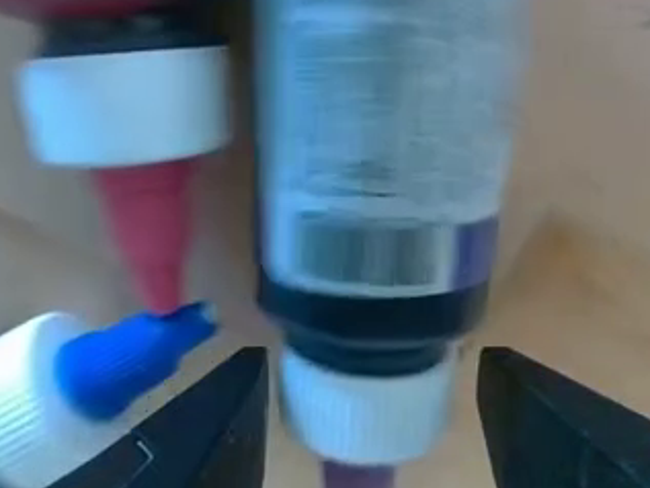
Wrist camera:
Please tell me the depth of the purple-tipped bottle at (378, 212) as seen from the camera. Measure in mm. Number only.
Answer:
83
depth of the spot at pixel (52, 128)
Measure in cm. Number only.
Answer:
9.3
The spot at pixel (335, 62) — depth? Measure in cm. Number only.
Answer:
7.9
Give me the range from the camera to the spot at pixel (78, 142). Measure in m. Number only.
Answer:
0.091
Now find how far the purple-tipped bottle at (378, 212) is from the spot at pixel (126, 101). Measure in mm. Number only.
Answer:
36
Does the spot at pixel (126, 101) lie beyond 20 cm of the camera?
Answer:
No
